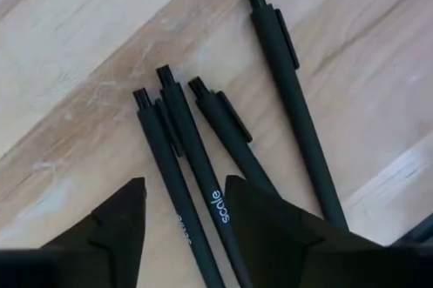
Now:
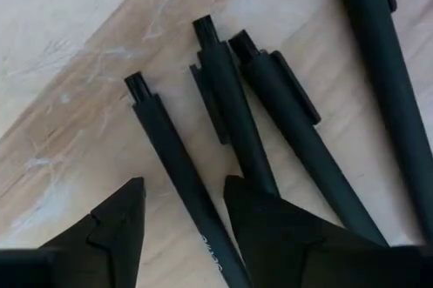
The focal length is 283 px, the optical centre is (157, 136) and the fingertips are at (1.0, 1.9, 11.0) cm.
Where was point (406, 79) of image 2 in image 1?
[307, 114]
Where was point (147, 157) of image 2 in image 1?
[130, 160]
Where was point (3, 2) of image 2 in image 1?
[28, 45]
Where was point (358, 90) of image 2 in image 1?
[279, 118]
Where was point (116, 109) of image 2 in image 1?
[108, 125]
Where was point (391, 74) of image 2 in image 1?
[299, 112]
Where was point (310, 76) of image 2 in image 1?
[247, 107]
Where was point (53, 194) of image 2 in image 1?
[54, 190]
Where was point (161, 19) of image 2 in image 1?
[144, 63]
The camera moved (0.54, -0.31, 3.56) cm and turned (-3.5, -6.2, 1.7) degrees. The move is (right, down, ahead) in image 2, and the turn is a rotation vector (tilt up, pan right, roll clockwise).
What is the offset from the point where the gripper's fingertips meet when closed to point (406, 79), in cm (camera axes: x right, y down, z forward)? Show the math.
In image 1: (307, 114)
Lens distortion: small
Corrected for the turn = (307, 114) rotated by (3.5, 6.2, -1.7) degrees = (349, 89)
Parallax in x = 349 - 406 = -57 px
Pixels from centre = 349 - 157 = 192 px
Depth = (focal length * move right - pixels from centre * move ahead) / parallax = (283 * 0.54 - 192 * 3.56) / (-57) = (152.82 - 683.52) / (-57) = -530.7 / (-57) = 9.3 cm
Right of the camera = (x - centre x) * depth / focal length = (406 - 157) * 9.3 / 283 = 8.2 cm
Down from the camera = (y - centre y) * depth / focal length = (79 - 136) * 9.3 / 283 = -1.9 cm
From the fingertips = (right, down, depth) - fingertips = (8.2, -1.9, 9.3) - (1.0, 1.9, 11.0) = (7.2, -3.8, -1.7) cm
Between the fingers? no
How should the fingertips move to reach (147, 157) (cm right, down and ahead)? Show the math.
In image 1: (130, 160)
Lens distortion: small
Corrected for the turn = (130, 160) rotated by (3.5, 6.2, -1.7) degrees = (161, 143)
Parallax in x = 161 - 147 = 14 px
Pixels from centre = 161 - 157 = 4 px
Depth = (focal length * move right - pixels from centre * move ahead) / parallax = (283 * 0.54 - 4 * 3.56) / 14 = (152.82 - 14.24) / 14 = 138.58 / 14 = 9.9 cm
Right of the camera = (x - centre x) * depth / focal length = (147 - 157) * 9.9 / 283 = -0.3 cm
Down from the camera = (y - centre y) * depth / focal length = (157 - 136) * 9.9 / 283 = 0.7 cm
From the fingertips = (right, down, depth) - fingertips = (-0.3, 0.7, 9.9) - (1.0, 1.9, 11.0) = (-1.3, -1.2, -1.1) cm
Between the fingers? maybe
